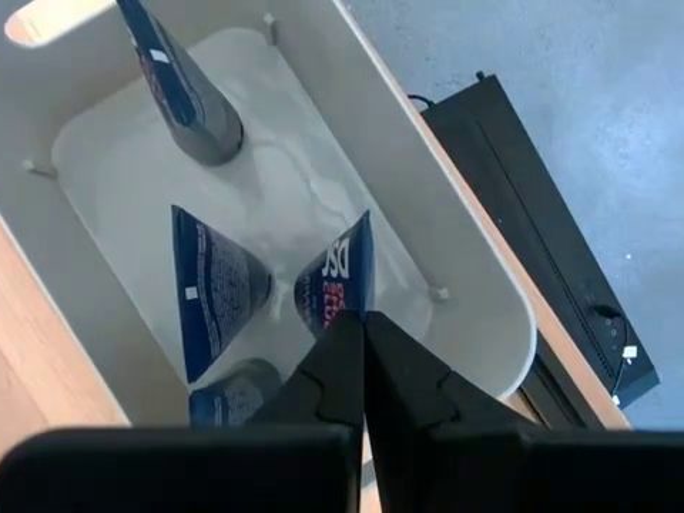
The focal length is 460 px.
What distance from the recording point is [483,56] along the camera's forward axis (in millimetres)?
1086

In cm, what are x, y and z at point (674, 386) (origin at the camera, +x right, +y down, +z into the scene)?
(77.7, 30.5, 111.2)

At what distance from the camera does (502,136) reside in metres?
0.59

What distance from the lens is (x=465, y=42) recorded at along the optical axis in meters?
1.08

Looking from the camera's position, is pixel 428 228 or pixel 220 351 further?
pixel 428 228

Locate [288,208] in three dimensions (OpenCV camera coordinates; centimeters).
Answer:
(-2.6, -2.3, 22.0)

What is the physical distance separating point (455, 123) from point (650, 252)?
2.620ft

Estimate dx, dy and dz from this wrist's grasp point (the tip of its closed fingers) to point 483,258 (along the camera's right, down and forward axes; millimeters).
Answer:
(41, -17, 43)

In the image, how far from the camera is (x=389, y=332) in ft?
0.30

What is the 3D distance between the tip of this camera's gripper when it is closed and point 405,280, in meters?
0.12

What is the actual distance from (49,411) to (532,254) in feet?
1.78

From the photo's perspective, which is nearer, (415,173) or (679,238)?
(415,173)

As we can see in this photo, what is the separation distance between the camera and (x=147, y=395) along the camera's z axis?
18.2 cm

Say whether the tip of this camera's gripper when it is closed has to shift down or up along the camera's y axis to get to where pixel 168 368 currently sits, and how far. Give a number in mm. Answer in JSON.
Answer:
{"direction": "down", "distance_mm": 34}

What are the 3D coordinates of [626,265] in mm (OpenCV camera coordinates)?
(664, 21, 1107)

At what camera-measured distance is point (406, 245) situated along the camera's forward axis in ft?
0.71

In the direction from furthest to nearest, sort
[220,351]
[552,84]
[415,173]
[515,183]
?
[552,84] → [515,183] → [415,173] → [220,351]

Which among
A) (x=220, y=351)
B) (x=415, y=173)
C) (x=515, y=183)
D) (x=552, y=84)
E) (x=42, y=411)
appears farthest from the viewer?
(x=552, y=84)

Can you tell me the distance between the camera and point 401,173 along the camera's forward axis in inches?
6.88

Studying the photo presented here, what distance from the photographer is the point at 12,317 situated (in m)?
0.21

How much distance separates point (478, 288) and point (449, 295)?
32 mm

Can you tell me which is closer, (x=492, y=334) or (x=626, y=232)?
(x=492, y=334)

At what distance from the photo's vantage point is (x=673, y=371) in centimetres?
111.3

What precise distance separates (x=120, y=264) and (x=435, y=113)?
0.47 meters

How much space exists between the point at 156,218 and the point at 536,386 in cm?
19.2

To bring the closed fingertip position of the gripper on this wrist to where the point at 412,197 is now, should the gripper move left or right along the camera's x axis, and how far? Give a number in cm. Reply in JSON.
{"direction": "right", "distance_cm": 2.1}

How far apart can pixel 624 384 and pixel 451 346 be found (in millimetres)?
505
